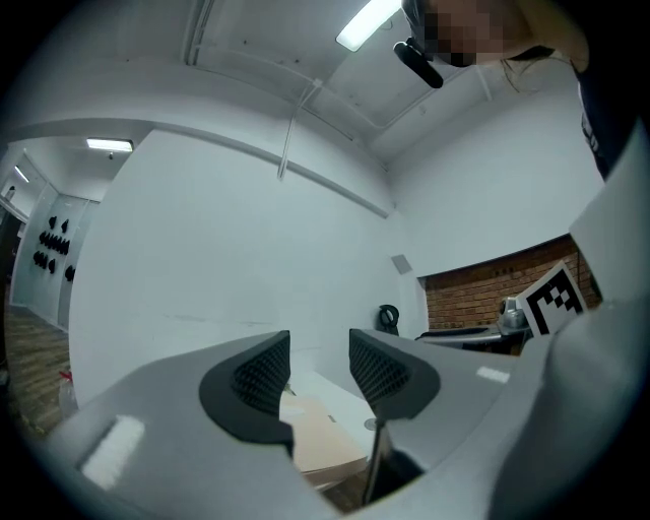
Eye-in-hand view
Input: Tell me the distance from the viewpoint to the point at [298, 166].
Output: 106.2 centimeters
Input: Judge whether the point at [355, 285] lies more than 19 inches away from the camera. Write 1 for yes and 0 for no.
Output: 1
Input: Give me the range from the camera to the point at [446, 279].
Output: 129.0 centimeters
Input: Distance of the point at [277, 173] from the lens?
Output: 100.0 centimeters
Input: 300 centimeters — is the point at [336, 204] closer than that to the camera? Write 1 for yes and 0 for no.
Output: 1
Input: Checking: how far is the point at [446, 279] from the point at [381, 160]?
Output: 184.4 centimeters
